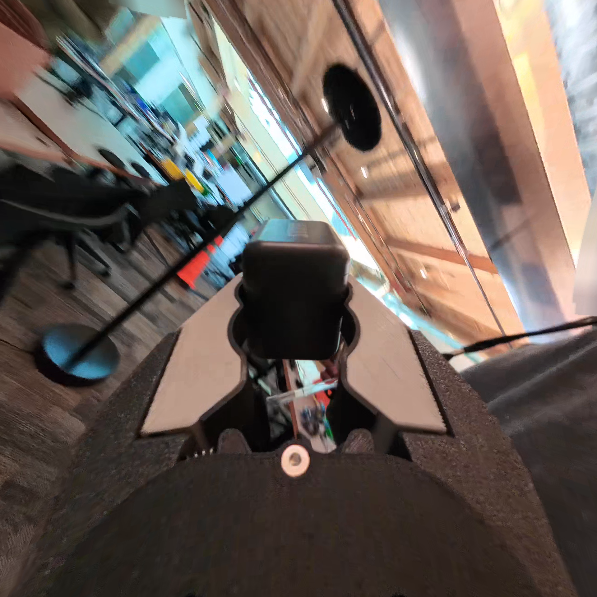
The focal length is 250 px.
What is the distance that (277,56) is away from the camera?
4.729 metres

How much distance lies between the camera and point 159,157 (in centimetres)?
307.6

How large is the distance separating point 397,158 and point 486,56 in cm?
273.7

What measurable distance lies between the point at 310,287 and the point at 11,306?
1867 mm

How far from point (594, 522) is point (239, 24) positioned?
6.894 m

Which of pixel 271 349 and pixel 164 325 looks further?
pixel 164 325

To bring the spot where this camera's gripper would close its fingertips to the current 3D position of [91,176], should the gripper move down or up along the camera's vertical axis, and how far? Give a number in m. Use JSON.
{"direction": "up", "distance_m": 0.875}

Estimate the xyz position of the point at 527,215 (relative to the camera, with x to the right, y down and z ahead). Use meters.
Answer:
(1.555, -0.563, 1.703)

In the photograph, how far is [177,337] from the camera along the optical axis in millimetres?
88

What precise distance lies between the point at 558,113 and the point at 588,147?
32.4 cm

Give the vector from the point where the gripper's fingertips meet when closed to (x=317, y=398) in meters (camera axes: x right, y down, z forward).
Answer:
(0.144, 0.770, 1.740)

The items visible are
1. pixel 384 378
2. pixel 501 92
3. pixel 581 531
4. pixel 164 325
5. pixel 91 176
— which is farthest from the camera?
pixel 164 325

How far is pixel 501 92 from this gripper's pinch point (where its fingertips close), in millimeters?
2047

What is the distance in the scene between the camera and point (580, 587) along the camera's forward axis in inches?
5.84

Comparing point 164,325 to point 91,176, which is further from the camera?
point 164,325

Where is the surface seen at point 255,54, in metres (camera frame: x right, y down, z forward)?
(-0.813, -4.634, 4.764)

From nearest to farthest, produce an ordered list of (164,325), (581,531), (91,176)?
(581,531), (91,176), (164,325)

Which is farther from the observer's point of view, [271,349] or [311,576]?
[271,349]

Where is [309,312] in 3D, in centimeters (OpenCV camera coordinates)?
(0.5, 0.6, 11.4)

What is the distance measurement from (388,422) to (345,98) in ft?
4.597

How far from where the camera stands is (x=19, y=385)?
1.084 m

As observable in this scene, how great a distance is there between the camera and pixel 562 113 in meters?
1.309

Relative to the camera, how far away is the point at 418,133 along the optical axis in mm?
3156

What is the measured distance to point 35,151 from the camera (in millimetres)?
932

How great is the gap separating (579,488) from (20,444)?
1.560m

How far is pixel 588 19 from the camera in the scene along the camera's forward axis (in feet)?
2.981

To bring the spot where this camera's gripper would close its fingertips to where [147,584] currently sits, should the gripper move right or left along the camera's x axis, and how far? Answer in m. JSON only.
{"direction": "left", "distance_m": 0.022}
